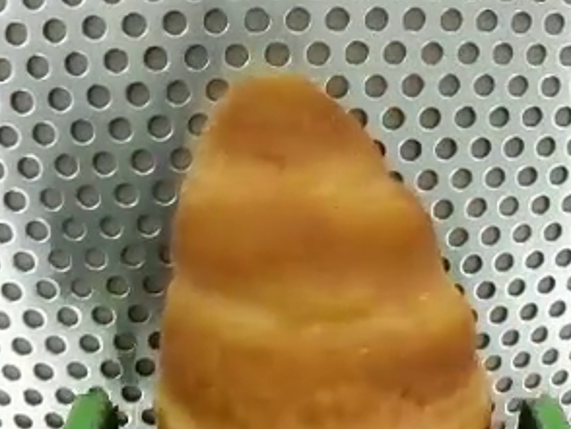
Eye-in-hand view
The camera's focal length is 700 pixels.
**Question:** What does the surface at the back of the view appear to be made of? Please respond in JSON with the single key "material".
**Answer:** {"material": "metal"}

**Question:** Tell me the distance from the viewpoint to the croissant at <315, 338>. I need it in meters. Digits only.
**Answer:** 0.115

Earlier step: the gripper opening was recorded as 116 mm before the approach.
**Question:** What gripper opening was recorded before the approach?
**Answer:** The recorded gripper opening was 116 mm.

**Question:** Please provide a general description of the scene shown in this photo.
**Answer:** A golden-brown piece of bread or pastry with a ridged, tapering shape rests on a silver surface covered in round holes. Green tips, which are probably the ends of the gripper, are visible at the bottom left and bottom right of the view.

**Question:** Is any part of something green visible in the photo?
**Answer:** Yes, near the bottom corners.

